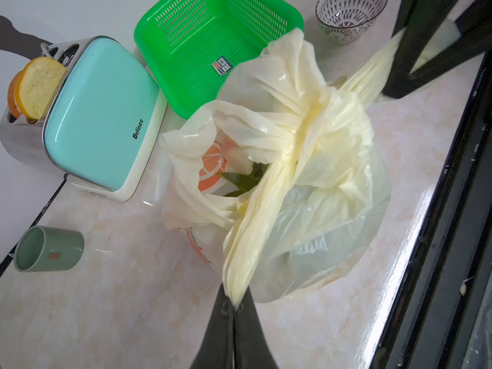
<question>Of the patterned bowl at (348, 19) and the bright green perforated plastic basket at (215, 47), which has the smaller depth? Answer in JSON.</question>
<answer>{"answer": "patterned bowl"}</answer>
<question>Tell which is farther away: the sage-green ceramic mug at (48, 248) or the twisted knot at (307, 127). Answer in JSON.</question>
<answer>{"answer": "sage-green ceramic mug"}</answer>
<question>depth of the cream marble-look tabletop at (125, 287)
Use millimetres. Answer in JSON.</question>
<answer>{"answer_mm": 388}</answer>
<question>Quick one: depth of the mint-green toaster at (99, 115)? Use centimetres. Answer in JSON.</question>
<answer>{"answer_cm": 36.1}</answer>
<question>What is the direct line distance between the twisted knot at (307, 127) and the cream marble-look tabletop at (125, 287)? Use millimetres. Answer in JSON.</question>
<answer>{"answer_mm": 430}</answer>
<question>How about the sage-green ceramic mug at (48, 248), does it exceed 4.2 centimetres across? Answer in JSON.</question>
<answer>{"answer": true}</answer>
